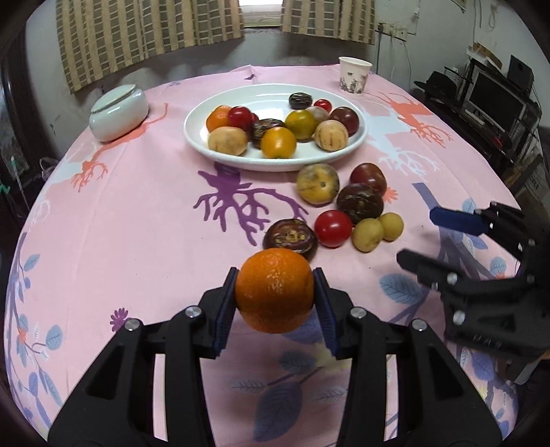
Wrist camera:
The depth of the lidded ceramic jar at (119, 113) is 11 in.
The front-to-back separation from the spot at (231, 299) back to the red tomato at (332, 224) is 3 in.
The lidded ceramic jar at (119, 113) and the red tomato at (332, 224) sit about 16 in from each other.
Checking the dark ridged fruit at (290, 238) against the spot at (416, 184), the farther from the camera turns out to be the spot at (416, 184).
